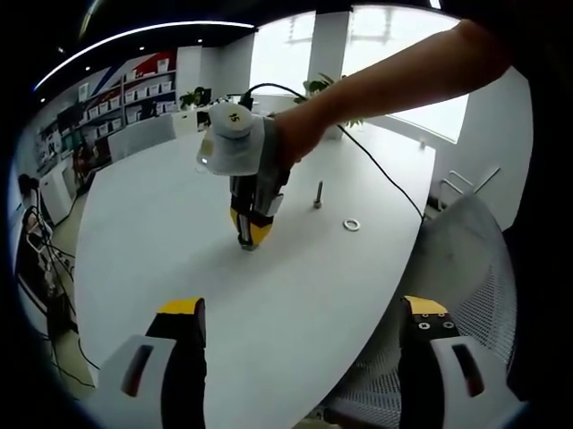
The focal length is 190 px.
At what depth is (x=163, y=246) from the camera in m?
0.273

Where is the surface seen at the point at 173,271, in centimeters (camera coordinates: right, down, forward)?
(-19.1, 8.1, 23.8)

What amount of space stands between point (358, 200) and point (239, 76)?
15.380 feet

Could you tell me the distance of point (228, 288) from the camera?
234 millimetres

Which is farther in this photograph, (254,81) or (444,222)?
(254,81)

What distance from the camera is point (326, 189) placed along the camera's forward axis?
47.5cm

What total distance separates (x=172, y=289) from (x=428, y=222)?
53.7 cm

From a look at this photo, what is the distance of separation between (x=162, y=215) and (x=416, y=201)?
0.668 metres

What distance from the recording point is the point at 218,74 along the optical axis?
3643 millimetres

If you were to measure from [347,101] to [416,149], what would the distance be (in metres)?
1.381

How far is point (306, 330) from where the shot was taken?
0.199 meters

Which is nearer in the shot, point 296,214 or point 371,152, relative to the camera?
point 296,214

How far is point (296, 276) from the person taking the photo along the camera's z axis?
0.262 metres

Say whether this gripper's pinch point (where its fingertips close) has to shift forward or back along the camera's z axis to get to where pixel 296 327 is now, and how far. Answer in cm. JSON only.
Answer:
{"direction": "forward", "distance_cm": 8.5}

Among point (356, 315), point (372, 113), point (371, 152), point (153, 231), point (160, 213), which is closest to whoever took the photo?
point (372, 113)

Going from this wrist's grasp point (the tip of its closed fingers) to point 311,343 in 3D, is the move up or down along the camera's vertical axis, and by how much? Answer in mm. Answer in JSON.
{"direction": "down", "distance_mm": 86}

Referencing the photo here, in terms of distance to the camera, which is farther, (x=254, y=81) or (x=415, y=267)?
(x=254, y=81)

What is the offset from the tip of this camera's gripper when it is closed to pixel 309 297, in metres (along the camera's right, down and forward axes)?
(0.012, 0.046, 0.121)

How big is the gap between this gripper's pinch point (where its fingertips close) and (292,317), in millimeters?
115

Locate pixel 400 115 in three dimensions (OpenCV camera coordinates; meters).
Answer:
(1.456, -1.459, 2.100)

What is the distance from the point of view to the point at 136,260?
23.6cm

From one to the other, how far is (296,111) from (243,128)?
0.084 meters

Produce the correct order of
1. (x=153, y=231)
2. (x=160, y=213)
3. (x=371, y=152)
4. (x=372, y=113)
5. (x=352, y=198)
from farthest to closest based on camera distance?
1. (x=371, y=152)
2. (x=352, y=198)
3. (x=160, y=213)
4. (x=153, y=231)
5. (x=372, y=113)

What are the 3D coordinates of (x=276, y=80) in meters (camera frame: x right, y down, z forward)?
(-0.423, -2.752, 3.030)

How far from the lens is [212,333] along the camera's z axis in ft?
0.587

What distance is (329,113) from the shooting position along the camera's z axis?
0.193m

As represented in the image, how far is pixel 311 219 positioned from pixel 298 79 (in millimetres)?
3498
